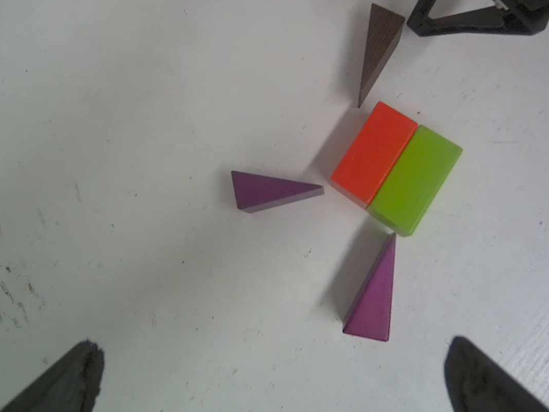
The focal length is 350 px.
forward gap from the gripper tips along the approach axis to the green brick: 131 millimetres
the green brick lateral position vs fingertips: Right: 97 millimetres
